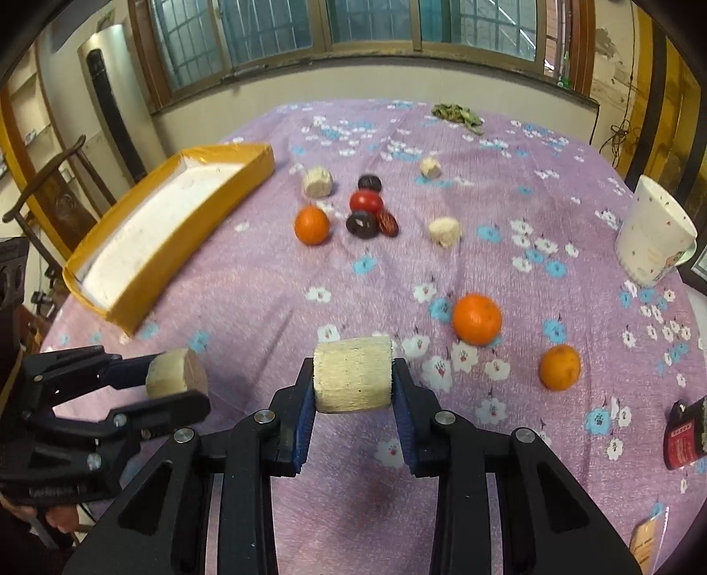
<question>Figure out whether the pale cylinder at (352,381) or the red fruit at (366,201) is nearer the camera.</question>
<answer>pale cylinder</answer>
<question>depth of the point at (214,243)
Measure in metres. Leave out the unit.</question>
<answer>0.270</answer>
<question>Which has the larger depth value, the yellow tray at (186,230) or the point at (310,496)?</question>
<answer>yellow tray at (186,230)</answer>
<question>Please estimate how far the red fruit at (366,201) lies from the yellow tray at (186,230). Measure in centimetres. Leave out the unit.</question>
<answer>19.0</answer>
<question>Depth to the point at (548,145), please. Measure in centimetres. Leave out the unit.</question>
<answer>38.8</answer>
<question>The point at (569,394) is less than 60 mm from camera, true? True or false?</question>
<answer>false</answer>
